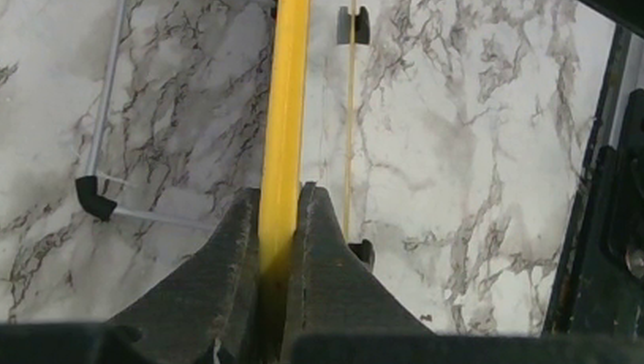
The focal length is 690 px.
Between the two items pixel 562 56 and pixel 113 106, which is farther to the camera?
pixel 562 56

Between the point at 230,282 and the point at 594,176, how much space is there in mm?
545

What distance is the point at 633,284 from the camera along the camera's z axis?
55.8 cm

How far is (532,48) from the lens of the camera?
1.962 feet

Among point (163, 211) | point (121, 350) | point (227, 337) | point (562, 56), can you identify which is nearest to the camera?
point (121, 350)

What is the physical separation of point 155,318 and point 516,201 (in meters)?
0.475

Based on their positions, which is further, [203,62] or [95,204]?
[203,62]

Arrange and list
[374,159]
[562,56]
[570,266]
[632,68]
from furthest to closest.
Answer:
[632,68] → [562,56] → [570,266] → [374,159]

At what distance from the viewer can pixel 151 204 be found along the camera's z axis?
36.8 centimetres

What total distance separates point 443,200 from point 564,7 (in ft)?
0.928

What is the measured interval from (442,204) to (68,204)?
0.825 feet

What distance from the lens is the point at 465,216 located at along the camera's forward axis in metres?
0.490

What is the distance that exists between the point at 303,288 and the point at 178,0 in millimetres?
357

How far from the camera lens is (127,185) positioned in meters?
0.363

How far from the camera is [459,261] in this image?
0.474 metres

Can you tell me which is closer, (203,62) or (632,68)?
(203,62)

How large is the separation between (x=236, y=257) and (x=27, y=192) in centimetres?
26.8

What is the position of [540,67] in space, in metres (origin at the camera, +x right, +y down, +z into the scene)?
(0.191, -0.101, 0.595)

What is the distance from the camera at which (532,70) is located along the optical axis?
1.922ft

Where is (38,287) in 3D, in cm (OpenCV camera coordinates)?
(-13.3, 4.9, 32.6)

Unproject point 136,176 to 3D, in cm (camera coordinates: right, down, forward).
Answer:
(-9.9, -0.3, 36.7)

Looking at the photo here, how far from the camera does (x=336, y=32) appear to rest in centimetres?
47.5

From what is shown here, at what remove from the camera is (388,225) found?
45.0cm
